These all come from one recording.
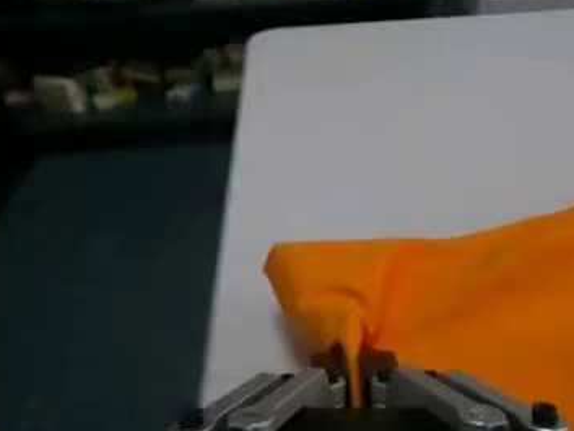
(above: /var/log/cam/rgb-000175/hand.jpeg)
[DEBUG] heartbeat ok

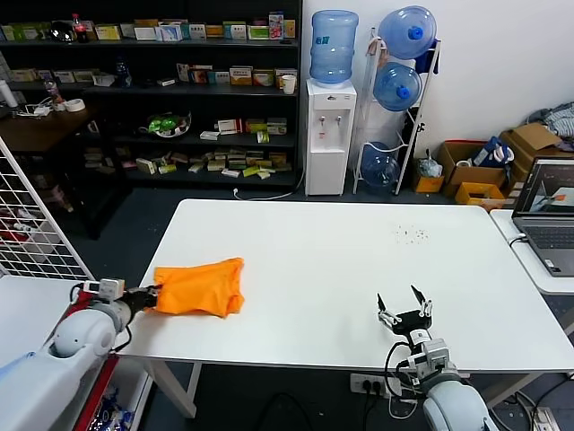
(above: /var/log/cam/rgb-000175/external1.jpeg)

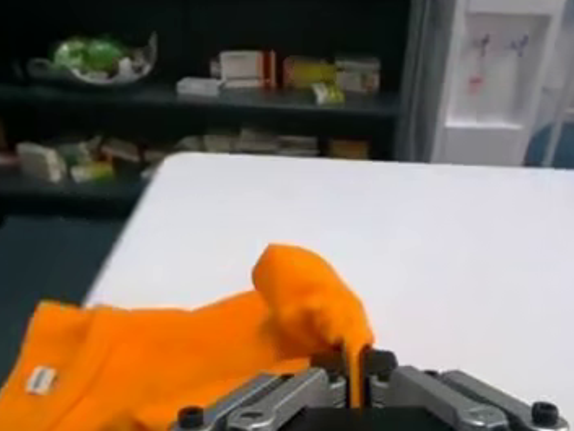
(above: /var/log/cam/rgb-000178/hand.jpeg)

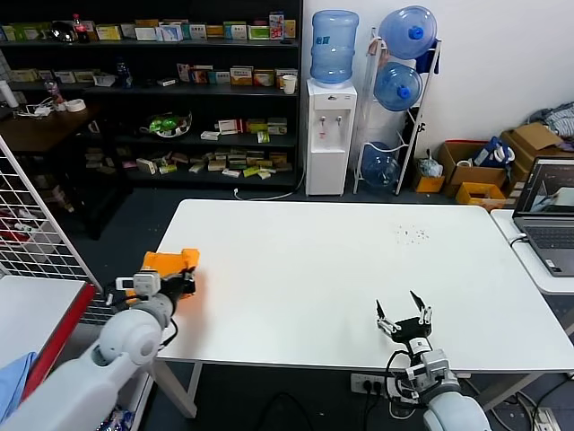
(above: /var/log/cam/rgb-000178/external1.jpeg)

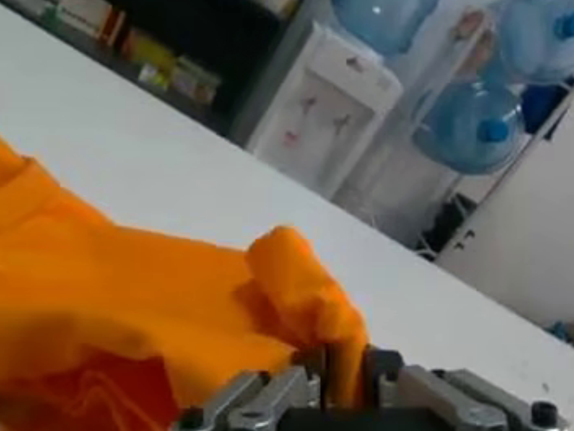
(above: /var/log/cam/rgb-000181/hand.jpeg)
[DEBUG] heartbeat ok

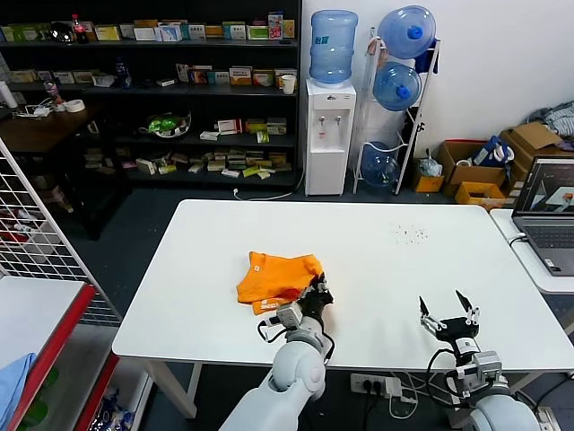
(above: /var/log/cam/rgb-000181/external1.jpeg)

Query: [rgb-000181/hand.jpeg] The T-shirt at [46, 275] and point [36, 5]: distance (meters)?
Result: I get 1.56 m.
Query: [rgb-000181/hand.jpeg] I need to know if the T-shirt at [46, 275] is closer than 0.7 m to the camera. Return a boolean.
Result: true
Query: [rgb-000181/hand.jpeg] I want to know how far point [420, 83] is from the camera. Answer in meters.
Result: It's 1.81 m away.
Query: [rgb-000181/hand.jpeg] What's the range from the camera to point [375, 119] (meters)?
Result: Somewhere near 1.52 m.
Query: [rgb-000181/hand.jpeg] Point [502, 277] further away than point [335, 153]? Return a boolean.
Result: true
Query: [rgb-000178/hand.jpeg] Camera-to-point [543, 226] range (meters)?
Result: It's roughly 0.52 m from the lens.
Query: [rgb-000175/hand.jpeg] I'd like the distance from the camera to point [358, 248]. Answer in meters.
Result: Approximately 0.27 m.
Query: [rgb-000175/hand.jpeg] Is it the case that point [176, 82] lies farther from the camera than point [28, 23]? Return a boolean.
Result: true
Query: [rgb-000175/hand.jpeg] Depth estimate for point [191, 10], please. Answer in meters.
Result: Point [191, 10] sits about 1.56 m away.
